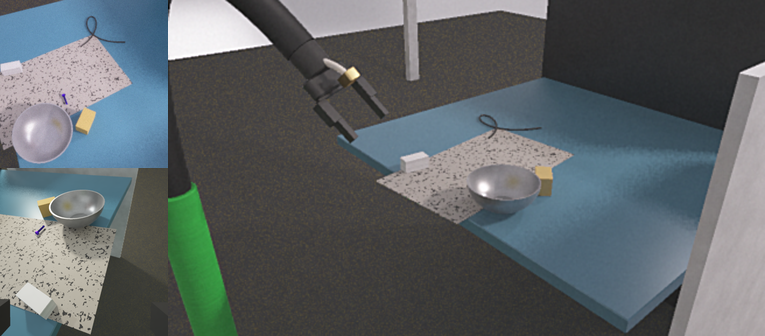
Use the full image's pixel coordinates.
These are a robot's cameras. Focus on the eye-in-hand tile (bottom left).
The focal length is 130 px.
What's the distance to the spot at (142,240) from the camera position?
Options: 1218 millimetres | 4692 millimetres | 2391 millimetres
1218 millimetres
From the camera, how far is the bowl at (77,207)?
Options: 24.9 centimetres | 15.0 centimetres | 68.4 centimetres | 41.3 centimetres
41.3 centimetres
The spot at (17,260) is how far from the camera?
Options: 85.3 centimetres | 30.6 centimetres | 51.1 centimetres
30.6 centimetres
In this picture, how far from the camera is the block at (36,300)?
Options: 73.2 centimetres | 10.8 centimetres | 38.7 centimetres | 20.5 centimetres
20.5 centimetres
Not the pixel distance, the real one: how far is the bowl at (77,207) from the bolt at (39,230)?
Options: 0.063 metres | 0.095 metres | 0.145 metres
0.145 metres
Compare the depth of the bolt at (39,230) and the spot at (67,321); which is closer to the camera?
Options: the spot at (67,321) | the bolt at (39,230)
the spot at (67,321)
